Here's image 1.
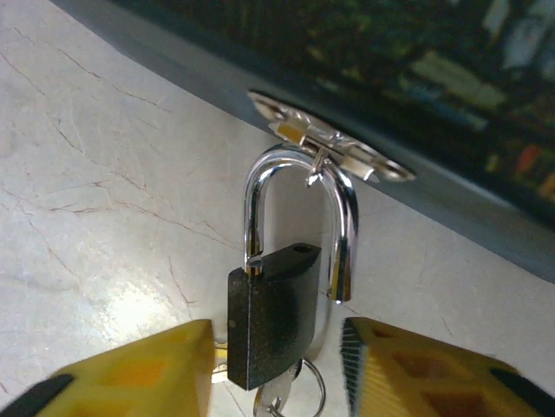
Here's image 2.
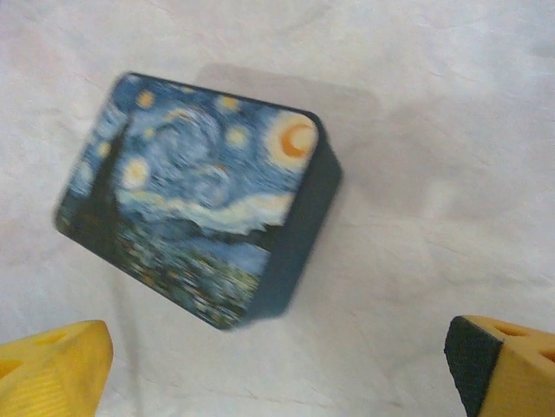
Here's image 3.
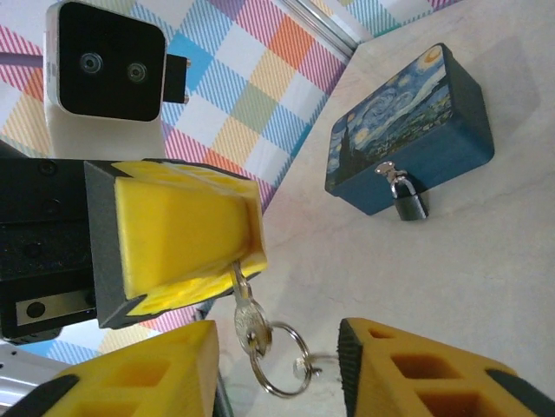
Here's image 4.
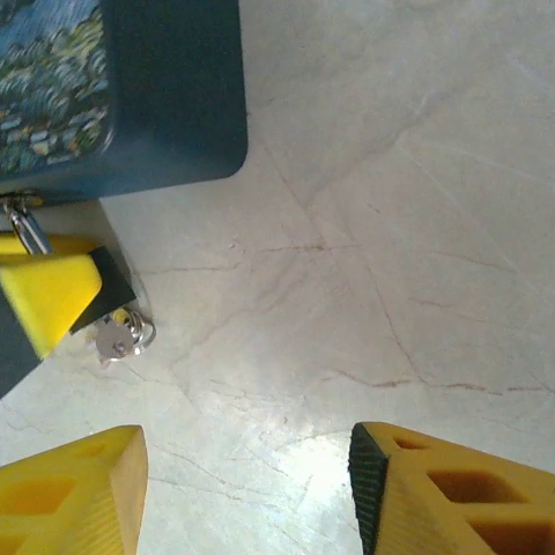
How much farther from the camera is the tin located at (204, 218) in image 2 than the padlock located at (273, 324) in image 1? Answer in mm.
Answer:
111
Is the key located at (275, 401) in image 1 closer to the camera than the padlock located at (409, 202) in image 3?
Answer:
yep
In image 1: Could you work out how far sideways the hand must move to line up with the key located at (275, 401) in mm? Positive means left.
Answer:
1
